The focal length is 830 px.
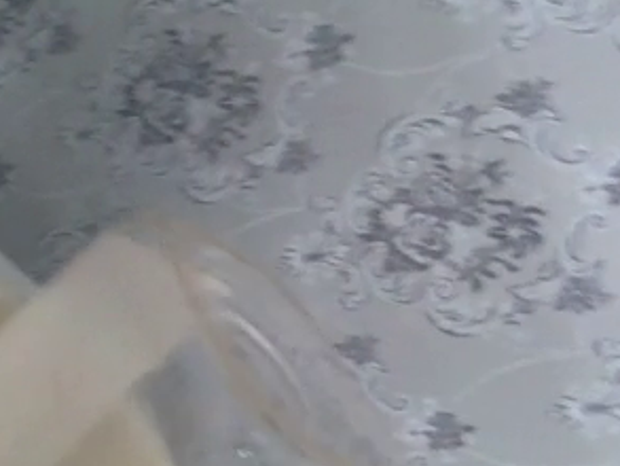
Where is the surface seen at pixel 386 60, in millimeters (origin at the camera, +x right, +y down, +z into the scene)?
(20, -47, 229)

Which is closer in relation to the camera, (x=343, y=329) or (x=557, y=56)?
(x=557, y=56)

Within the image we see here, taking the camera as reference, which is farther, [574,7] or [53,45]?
[53,45]

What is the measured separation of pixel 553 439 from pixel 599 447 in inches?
0.46

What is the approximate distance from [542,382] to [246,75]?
0.12 meters

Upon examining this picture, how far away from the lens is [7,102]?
0.28 m

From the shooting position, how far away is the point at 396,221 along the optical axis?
0.24m

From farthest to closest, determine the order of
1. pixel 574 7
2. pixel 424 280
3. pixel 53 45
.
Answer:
pixel 53 45 > pixel 424 280 > pixel 574 7

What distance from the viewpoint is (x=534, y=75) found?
0.22m

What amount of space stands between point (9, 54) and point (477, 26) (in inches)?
6.01

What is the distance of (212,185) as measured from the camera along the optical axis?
0.26 m

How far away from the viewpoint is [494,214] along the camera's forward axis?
0.23 m

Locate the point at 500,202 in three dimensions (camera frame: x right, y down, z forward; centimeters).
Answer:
(5.0, -0.8, 22.8)

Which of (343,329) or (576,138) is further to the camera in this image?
(343,329)

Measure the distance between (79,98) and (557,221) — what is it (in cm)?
15.0

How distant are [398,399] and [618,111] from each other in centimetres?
10.0

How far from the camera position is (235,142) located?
0.819 feet

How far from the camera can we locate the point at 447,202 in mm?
232

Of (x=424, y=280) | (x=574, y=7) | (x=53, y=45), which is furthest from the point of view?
(x=53, y=45)

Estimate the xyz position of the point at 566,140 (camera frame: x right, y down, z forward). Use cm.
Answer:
(6.4, -2.3, 21.9)

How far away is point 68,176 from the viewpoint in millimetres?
273

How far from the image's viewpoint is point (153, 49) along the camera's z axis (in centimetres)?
25.2

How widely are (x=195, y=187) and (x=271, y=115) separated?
1.36 inches
